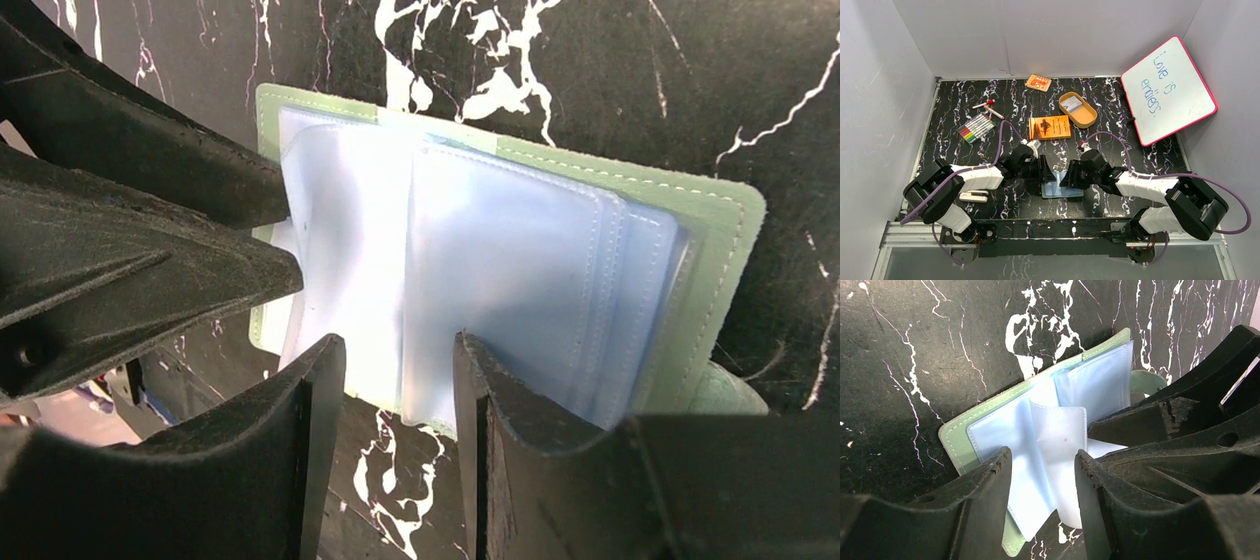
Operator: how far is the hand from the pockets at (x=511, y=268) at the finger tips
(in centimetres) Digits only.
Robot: 4.2
